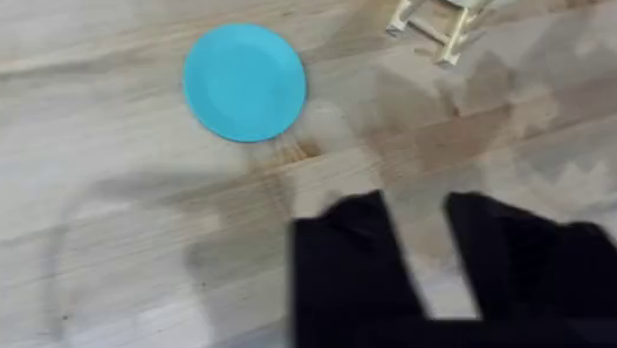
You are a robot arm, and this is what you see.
How do the spot at (197, 258) and the spot at (591, 207) compare, which is closer to the camera? Answer in a sentence. The spot at (197, 258) is in front.
How do the spot at (351, 25) and the spot at (36, 191) compare, which is closer to the camera? Answer in a sentence. The spot at (36, 191) is in front.
How far would I have to move to get from the spot at (36, 191) to the spot at (614, 212) in a straight line? Answer in a sentence. My estimate is 610 millimetres.
Tell me the distance from the camera to the spot at (486, 22). Answer in a sentence. That's 485 millimetres.
